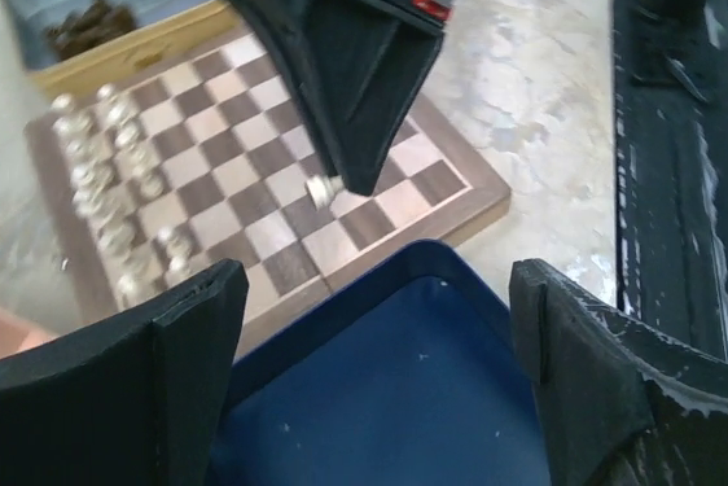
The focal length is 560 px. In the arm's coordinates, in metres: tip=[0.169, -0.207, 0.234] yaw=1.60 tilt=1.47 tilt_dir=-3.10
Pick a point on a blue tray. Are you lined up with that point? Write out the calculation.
Blue tray: at (380, 395)
Spot straight below the gripper: (434, 446)
Error right in the image ≈ -0.033 m
Error up in the image ≈ 0.029 m
Image right, in the arm's axes = (cos(yaw), sin(yaw)) = (cos(1.60), sin(1.60)) = (-0.029, 1.000)
Image up, in the arm's axes = (-sin(yaw), cos(yaw)) = (-1.000, -0.029)
Move = error right × image right + error up × image up = -0.033 × (-0.029, 1.000) + 0.029 × (-1.000, -0.029) = (-0.028, -0.034) m
New position = tip + move = (0.169, -0.207) + (-0.028, -0.034) = (0.141, -0.241) m
Length of the move = √((-0.028)² + (-0.034)²) = 0.044 m
Lined up (within 0.02 m)? 0.044 ≥ 0.02, so no
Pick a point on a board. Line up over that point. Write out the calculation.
Board: at (228, 139)
Spot straight below the gripper: (434, 446)
Error right in the image ≈ -0.154 m
Error up in the image ≈ 0.217 m
Image right, in the arm's axes = (cos(yaw), sin(yaw)) = (cos(1.60), sin(1.60)) = (-0.029, 1.000)
Image up, in the arm's axes = (-sin(yaw), cos(yaw)) = (-1.000, -0.029)
Move = error right × image right + error up × image up = -0.154 × (-0.029, 1.000) + 0.217 × (-1.000, -0.029) = (-0.213, -0.160) m
New position = tip + move = (0.169, -0.207) + (-0.213, -0.160) = (-0.044, -0.367) m
Length of the move = √((-0.213)² + (-0.160)²) = 0.266 m
Lined up before moving (within 0.02 m)? 0.266 ≥ 0.02, so no
